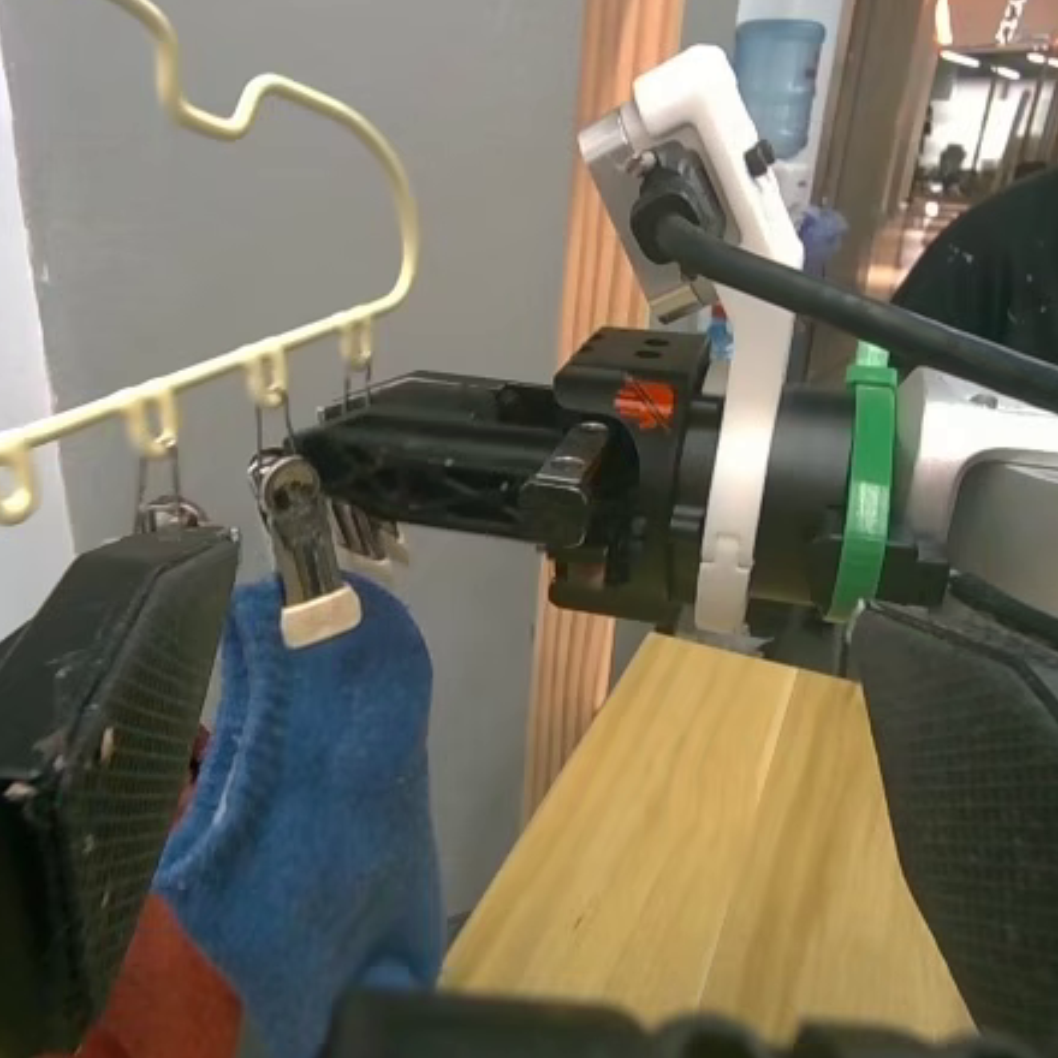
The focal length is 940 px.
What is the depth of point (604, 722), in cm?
56.4
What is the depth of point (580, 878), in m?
0.45
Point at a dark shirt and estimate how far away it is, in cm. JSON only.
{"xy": [1023, 272], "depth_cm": 89.4}
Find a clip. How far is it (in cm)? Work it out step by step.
Location: (323, 609)
Edges: (286, 454), (325, 638)
Size in the image = sqrt((325 - 286)^2 + (638 - 454)^2) = 188 px
True size ≈ 4.1 cm
Distance from the camera = focal length * true size / size in the image = 940 * 4.1 / 188 = 20.5 cm
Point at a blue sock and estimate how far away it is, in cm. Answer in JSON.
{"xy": [284, 770], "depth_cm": 20.6}
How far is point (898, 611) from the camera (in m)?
0.10
